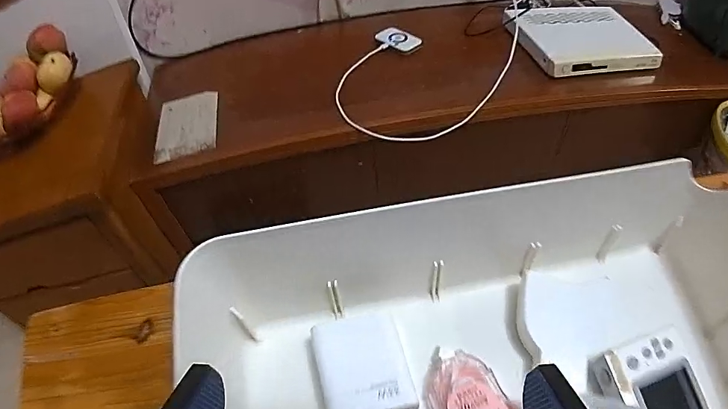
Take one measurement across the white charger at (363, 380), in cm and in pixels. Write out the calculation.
Actual size: about 4.5 cm
Edge pixels: (321, 389), (409, 372)
Size in the image = sqrt((409 - 321)^2 + (389 - 372)^2) = 90 px
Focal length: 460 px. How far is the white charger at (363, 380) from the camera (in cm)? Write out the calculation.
Distance = focal length * actual size / size in the image = 460 * 4.5 / 90 = 23.0 cm
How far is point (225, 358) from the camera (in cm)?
22.2
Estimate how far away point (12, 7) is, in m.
0.615
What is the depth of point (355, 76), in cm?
85.4
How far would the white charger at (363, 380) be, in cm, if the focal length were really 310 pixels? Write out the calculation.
Distance = focal length * actual size / size in the image = 310 * 4.5 / 90 = 15.5 cm
